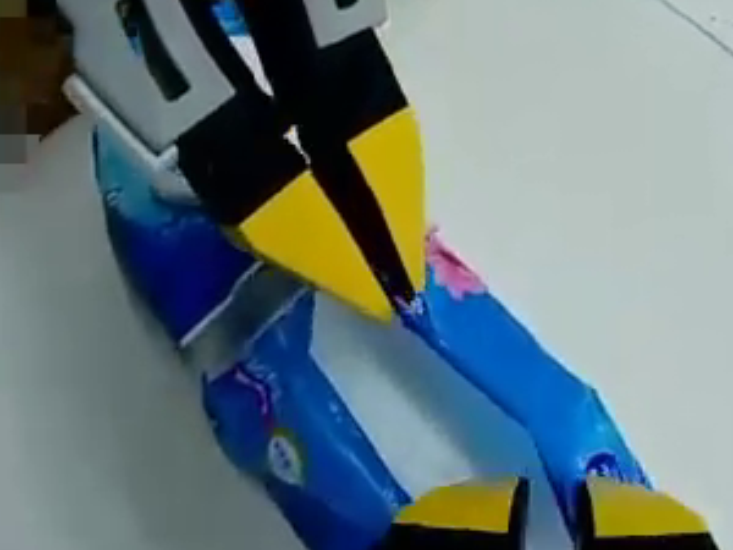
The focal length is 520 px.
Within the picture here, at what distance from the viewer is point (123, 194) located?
21.0cm

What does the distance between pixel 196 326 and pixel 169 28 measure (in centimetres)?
10.6

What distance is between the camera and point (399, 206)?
124 millimetres

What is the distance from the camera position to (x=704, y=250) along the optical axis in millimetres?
204

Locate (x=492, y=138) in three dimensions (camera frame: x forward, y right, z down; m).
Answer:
(0.246, 0.061, -0.068)

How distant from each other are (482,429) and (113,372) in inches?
6.37

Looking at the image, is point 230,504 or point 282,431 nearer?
point 282,431

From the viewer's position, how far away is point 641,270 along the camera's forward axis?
8.00 inches

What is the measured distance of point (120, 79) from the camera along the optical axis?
9.3 cm

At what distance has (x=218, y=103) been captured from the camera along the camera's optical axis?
0.332 ft

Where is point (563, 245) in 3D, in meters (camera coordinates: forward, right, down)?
(0.213, 0.085, -0.013)

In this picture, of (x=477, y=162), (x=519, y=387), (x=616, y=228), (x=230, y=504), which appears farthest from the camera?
(x=477, y=162)

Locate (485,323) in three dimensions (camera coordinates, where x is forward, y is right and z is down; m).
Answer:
(0.143, 0.033, 0.014)

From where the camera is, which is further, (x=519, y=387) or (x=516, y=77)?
(x=516, y=77)

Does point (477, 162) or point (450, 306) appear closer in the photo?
point (450, 306)

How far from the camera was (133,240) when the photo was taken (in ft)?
0.637

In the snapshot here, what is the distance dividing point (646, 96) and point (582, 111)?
0.152ft

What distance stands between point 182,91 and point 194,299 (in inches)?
3.73

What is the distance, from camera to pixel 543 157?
0.237m

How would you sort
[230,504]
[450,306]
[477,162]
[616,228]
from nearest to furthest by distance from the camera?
[450,306] → [230,504] → [616,228] → [477,162]

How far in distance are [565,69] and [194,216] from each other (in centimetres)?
21.8

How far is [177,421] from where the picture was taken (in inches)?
7.66

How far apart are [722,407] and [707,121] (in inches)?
6.92
